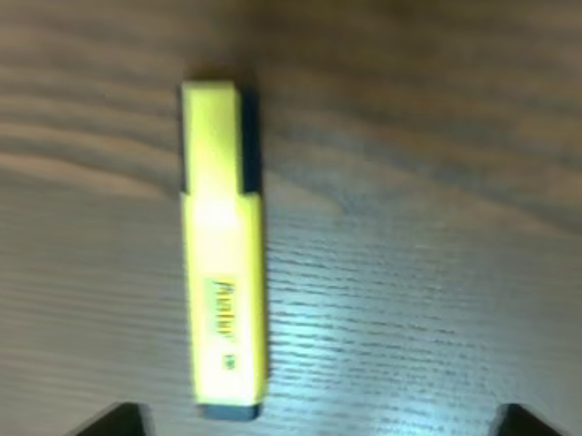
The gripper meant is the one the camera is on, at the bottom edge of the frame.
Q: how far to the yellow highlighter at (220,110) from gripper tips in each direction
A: left: 3 cm, up: 4 cm and forward: 9 cm
